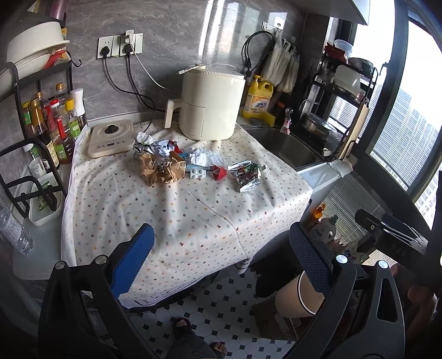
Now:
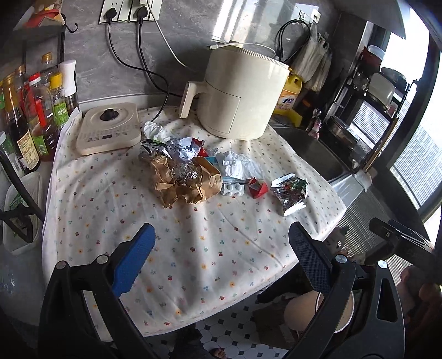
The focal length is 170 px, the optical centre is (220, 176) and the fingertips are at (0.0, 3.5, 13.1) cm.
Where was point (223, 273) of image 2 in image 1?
[184, 227]
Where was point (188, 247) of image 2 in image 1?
[161, 209]
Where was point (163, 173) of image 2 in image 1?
[148, 163]
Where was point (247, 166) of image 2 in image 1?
[210, 157]
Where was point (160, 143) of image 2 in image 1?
[146, 144]
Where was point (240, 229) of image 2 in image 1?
[201, 200]
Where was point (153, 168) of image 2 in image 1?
[141, 161]
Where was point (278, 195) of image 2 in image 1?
[236, 177]
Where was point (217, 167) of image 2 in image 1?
[188, 159]
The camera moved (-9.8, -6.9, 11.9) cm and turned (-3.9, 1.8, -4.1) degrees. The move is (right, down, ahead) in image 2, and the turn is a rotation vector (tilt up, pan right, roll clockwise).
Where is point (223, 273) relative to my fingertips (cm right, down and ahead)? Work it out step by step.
In image 1: (184, 227)
Lens distortion: too large to triangulate
Estimated depth ≈ 22.9 cm
Right of the camera ≈ 0.5 cm
Down from the camera ≈ 14.7 cm
From the fingertips = (right, down, depth) − fingertips = (0.5, 14.7, 22.9) − (0.0, 3.5, 13.1) = (0.5, 11.2, 9.8) cm
Between the fingers? no
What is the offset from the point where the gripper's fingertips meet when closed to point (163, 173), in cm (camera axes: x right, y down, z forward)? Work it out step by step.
In image 1: (148, 163)
Lens distortion: too large to triangulate
Estimated depth ≈ 27.9 cm
Right of the camera ≈ -9.7 cm
Down from the camera ≈ -0.6 cm
From the fingertips = (right, down, depth) − fingertips = (-9.7, -0.6, 27.9) − (0.0, 3.5, 13.1) = (-9.7, -4.1, 14.8) cm
Between the fingers? no
